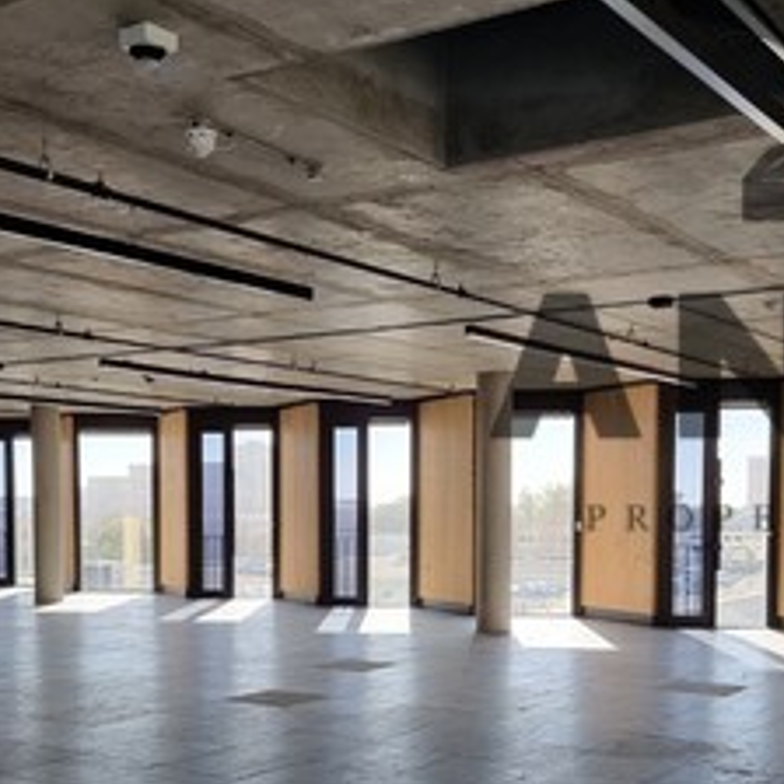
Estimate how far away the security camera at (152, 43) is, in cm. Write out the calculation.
Edges: (118, 42), (179, 42)
Physical span ≈ 19.6 cm
Apparent span = 179 − 118 = 61 px
Focal length ≈ 1210 px
Distance from the camera = focal length × physical span / apparent span = 1210 × 19.6 / 61 = 388.8 cm
